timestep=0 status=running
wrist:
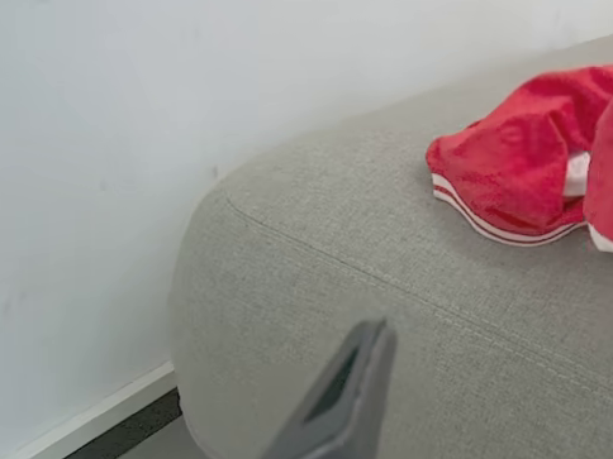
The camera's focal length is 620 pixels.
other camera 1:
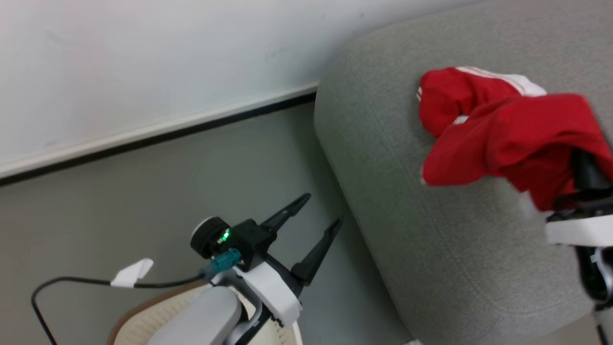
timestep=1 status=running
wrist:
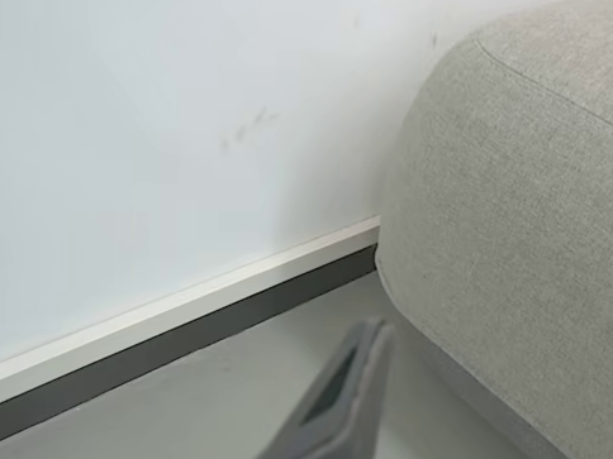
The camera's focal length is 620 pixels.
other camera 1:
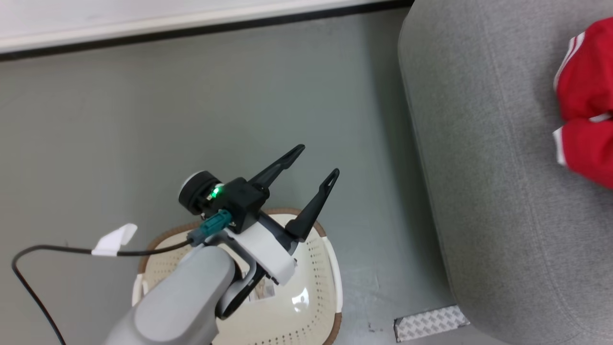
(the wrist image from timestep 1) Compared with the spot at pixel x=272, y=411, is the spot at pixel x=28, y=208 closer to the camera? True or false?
true
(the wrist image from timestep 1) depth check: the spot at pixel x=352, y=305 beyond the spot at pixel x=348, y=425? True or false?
true
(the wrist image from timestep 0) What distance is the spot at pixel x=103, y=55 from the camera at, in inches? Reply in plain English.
The range from the camera to the spot at pixel x=103, y=55 is 20.8 in.
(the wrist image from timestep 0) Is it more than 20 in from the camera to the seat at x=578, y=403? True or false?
false
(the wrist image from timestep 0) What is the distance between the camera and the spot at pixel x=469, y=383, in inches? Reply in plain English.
From the lens, the spot at pixel x=469, y=383 is about 12.9 in away.
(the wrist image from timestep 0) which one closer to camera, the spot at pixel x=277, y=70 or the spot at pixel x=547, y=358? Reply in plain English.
The spot at pixel x=277, y=70 and the spot at pixel x=547, y=358 differ in depth, and the closer of them is the spot at pixel x=547, y=358.
